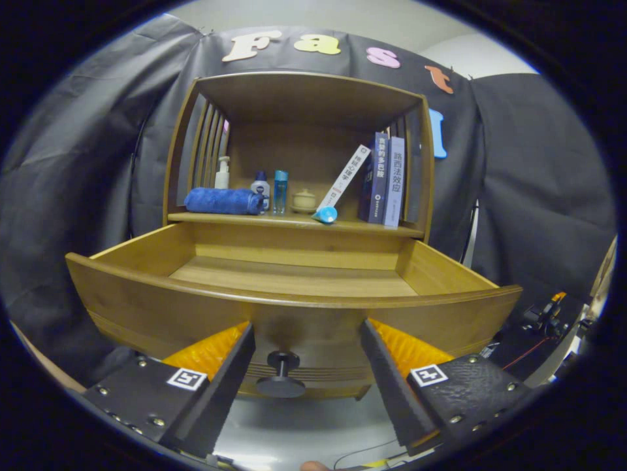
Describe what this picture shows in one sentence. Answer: A gripper with two jaws faces a wooden cabinet with an open, empty drawer, and the shelf above it holds bottles, books and a rolled blue cloth against a black fabric backdrop.
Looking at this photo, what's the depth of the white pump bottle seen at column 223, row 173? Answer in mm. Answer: 587
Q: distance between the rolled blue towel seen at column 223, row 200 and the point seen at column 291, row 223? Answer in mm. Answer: 164
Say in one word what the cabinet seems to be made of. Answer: Wood
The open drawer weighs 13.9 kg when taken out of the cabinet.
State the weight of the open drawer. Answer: 13.9 kg
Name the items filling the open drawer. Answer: None; the open drawer is empty.
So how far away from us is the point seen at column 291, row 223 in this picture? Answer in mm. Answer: 384
